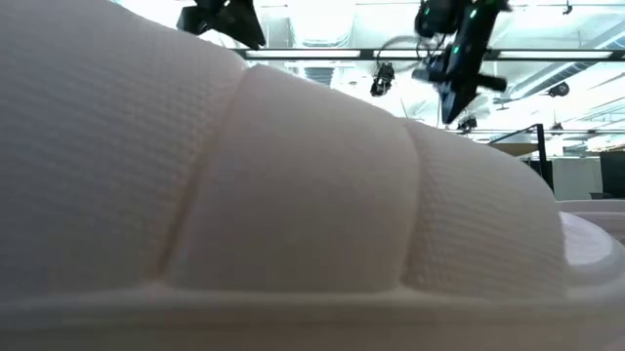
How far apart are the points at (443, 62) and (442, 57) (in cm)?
1.2
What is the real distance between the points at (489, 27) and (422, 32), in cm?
11.8
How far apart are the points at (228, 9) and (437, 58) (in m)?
0.39
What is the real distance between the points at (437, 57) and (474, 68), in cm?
7.6
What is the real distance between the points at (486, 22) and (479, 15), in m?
0.02
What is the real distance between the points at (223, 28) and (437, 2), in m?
0.40
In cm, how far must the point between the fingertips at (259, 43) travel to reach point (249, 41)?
1.6
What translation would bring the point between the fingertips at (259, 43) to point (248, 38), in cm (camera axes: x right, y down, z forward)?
-1.5, -0.5, -0.7
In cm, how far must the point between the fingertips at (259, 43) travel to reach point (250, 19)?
3.9
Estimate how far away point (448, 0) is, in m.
0.58
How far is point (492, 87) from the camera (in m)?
0.59
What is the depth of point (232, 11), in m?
0.45
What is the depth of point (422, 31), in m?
0.61
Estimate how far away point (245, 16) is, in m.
0.46
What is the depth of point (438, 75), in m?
0.54
